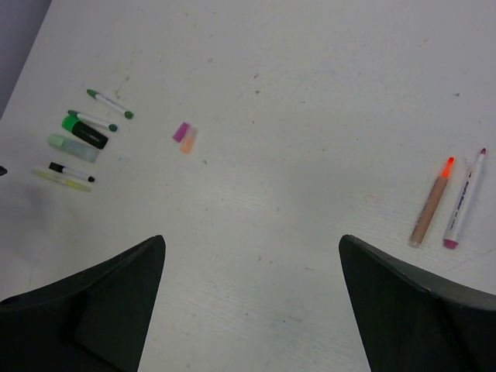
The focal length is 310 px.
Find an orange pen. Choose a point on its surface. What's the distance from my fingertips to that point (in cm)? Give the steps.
Where the fingertips would meet: at (251, 227), depth ≈ 14.9 cm
Orange pen: at (432, 201), depth ≈ 32.2 cm
Forward = object depth - fingertip depth = 32.2 - 14.9 = 17.3 cm
Right of the fingertips ≈ 19.2 cm
Down from the fingertips ≈ -0.7 cm
Total distance = √(forward² + right² + down²) = √(17.3² + 19.2² + (-0.7)²) = 25.9 cm
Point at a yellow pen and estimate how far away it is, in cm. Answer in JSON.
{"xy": [40, 173], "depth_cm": 55.1}
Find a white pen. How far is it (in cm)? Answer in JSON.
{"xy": [466, 199], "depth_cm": 30.9}
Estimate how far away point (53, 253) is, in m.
0.496
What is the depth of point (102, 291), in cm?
8.7
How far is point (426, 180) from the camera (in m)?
0.334
